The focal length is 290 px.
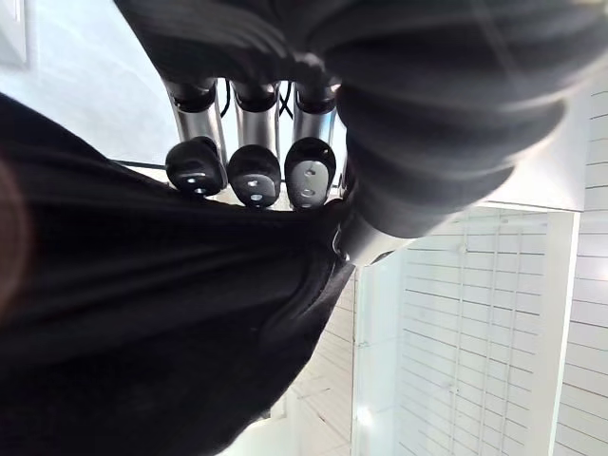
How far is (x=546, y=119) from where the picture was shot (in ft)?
0.175

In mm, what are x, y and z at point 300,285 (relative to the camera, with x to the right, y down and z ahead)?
(-4, 18, 104)

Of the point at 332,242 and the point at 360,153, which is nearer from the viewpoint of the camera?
the point at 360,153

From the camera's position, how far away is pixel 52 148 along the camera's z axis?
88 mm

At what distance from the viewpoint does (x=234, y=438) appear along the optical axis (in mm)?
99

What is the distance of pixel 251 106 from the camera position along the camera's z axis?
109 millimetres

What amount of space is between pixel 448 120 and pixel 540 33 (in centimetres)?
1.7

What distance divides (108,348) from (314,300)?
2.53 inches

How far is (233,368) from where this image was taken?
0.101 m

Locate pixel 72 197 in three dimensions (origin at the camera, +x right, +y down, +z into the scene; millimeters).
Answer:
(-74, -12, 89)

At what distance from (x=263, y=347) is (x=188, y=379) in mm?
28

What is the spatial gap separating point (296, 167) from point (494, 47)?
0.067 m

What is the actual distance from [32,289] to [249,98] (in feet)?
0.289

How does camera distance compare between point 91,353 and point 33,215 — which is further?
point 33,215

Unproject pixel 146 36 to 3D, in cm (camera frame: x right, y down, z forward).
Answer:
(-4.0, -4.9, 7.0)

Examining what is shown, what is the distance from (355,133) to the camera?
6.2 centimetres

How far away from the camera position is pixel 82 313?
0.224 feet

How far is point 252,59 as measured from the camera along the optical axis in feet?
0.213

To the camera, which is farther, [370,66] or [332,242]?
[332,242]

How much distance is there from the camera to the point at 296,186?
0.108 metres

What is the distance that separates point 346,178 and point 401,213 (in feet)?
0.069
